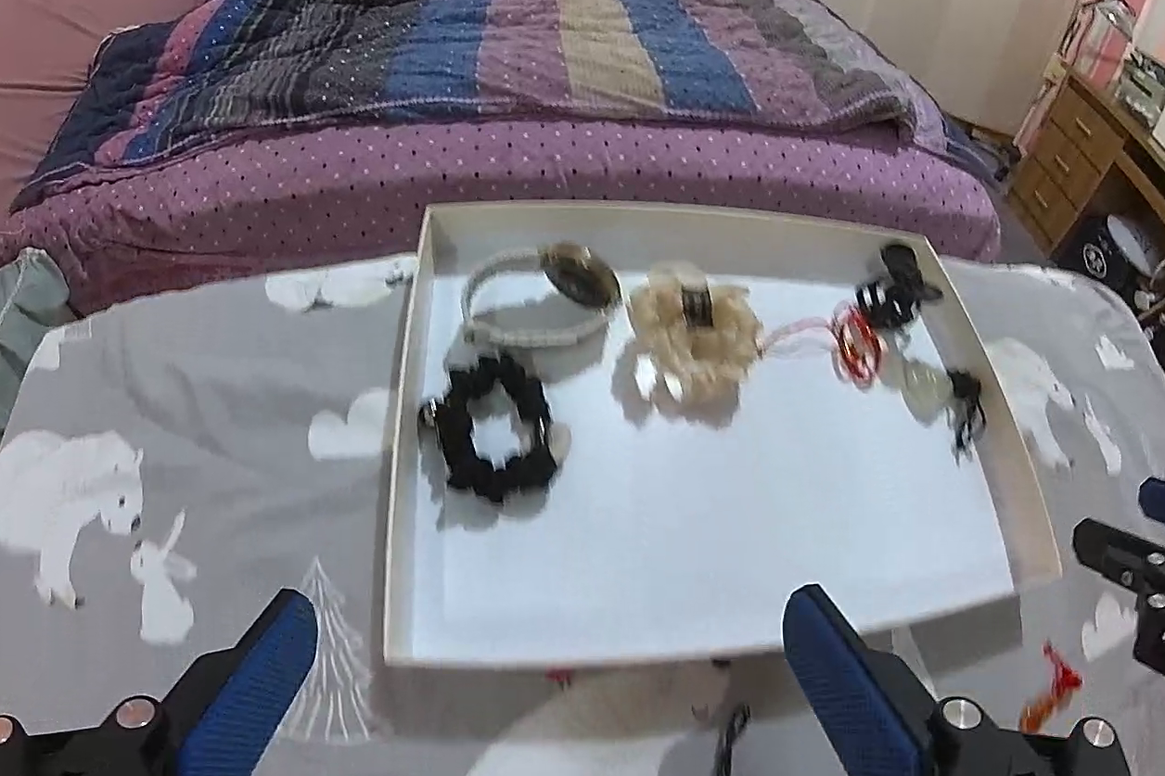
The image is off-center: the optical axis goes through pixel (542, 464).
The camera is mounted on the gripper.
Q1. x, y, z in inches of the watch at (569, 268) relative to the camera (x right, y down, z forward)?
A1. (0.5, -3.2, 10.9)

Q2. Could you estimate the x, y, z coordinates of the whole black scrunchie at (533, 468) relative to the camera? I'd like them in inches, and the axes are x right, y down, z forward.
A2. (-0.2, 0.6, 9.6)

